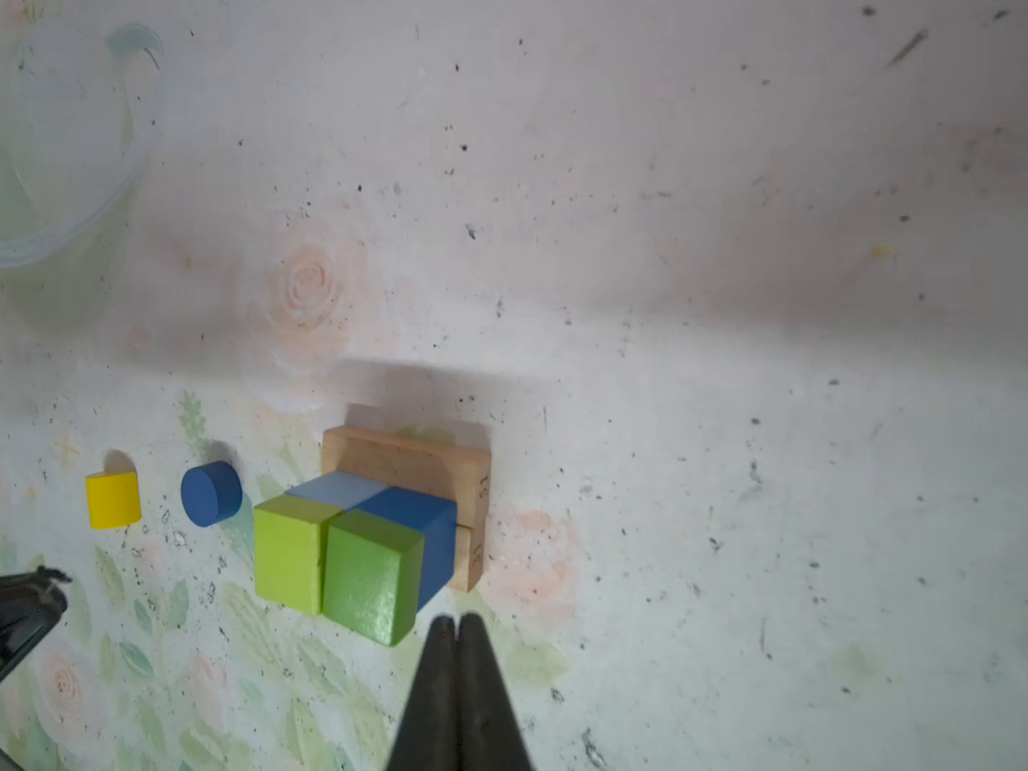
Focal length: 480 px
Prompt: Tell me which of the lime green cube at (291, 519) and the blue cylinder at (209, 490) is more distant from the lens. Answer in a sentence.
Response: Between the lime green cube at (291, 519) and the blue cylinder at (209, 490), the greater distance from the camera belongs to the blue cylinder.

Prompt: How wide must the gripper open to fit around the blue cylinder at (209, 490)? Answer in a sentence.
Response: A grasp on the blue cylinder at (209, 490) requires a jaw opening of about 3.2 cm.

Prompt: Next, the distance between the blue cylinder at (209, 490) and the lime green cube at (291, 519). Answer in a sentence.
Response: The distance of the blue cylinder at (209, 490) from the lime green cube at (291, 519) is about 11.3 cm.

